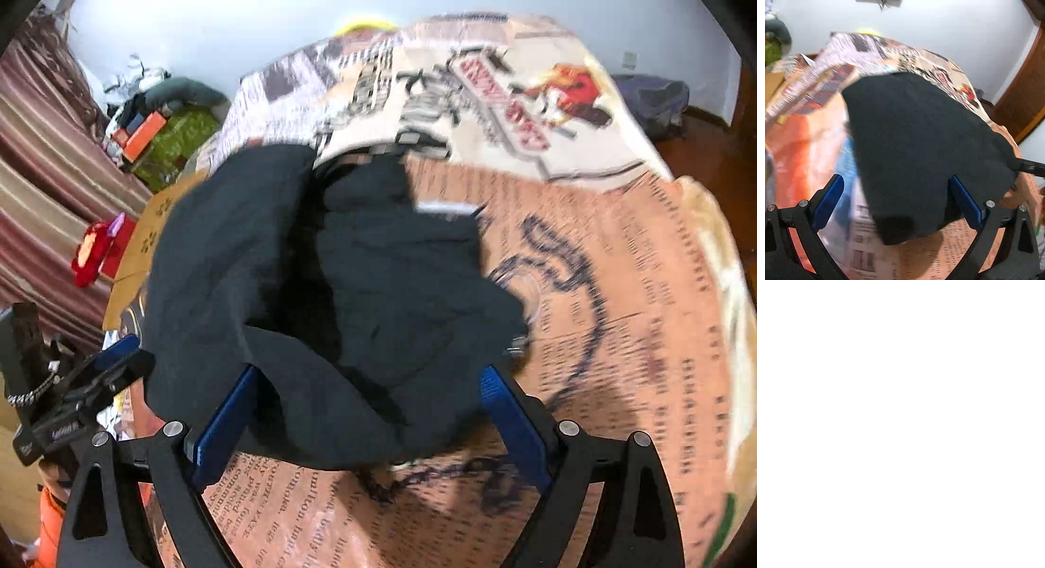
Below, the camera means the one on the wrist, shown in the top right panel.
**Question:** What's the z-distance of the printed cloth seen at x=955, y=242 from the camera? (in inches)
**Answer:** It's about 5.7 in away.

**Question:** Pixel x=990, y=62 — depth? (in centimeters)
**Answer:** The depth is 126.6 cm.

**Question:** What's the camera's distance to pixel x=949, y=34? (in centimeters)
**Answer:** Its depth is about 100.4 cm.

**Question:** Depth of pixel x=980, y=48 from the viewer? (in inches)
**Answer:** Looks like 43.9 in.

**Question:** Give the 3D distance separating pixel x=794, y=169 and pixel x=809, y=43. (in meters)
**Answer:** I get 1.456 m.

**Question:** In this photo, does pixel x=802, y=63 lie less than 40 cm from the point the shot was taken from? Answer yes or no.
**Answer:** no

